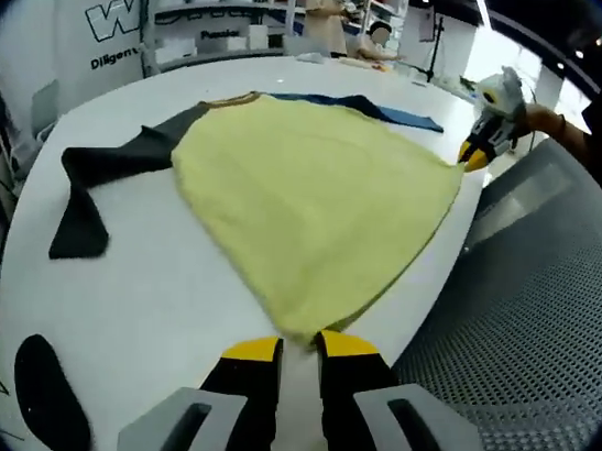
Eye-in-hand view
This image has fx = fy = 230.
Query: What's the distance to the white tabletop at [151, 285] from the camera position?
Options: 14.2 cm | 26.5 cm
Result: 14.2 cm
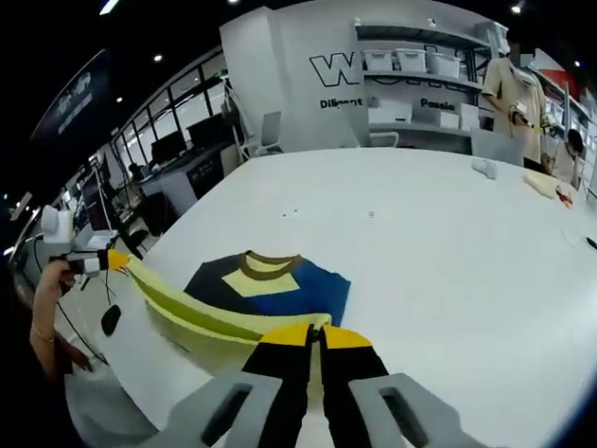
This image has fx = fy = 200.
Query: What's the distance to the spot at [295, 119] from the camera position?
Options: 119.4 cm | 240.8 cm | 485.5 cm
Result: 240.8 cm
